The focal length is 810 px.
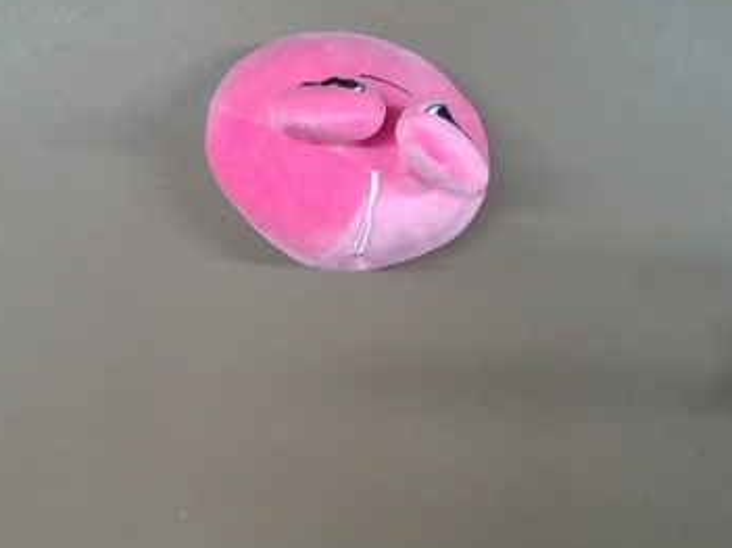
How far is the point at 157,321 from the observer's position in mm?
618

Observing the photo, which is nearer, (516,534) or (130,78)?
(130,78)

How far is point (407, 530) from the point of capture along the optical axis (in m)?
0.67

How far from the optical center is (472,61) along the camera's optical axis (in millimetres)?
602

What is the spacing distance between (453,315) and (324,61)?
0.766 ft

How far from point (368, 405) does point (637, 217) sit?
24.7 centimetres

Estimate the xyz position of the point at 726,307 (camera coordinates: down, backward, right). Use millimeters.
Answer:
(26, -652, 272)

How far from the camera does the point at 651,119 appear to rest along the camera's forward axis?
2.037 feet

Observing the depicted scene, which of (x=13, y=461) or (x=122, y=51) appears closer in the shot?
(x=122, y=51)

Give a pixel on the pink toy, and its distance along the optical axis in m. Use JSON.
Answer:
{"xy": [347, 153], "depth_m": 0.468}

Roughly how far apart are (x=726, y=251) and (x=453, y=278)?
20.4cm

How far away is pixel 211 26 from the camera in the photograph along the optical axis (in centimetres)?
58.2

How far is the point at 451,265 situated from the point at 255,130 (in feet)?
0.68

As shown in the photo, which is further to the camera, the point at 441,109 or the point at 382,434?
the point at 382,434

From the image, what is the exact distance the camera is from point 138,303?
0.61 m

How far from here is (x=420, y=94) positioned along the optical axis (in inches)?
19.87

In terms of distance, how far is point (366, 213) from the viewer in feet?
1.60

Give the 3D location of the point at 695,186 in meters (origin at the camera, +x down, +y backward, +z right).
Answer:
(-0.064, -0.633, 0.240)
